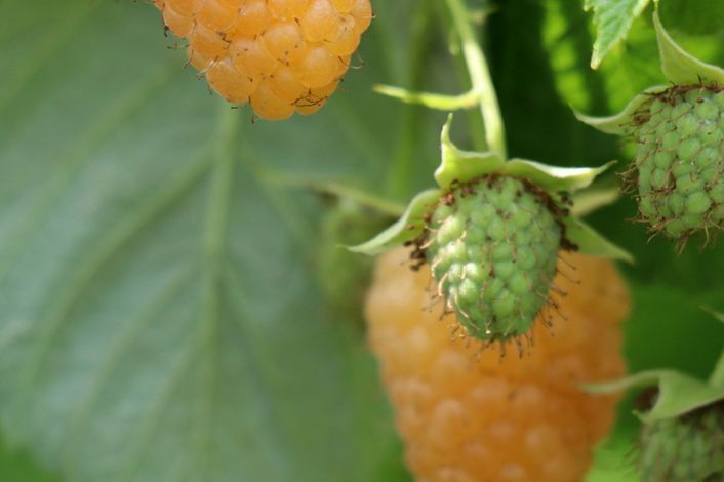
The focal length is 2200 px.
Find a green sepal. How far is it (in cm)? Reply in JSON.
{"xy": [487, 167], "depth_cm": 17.6}
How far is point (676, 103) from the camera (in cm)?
16.5
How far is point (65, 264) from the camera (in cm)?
22.0
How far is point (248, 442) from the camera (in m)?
0.223
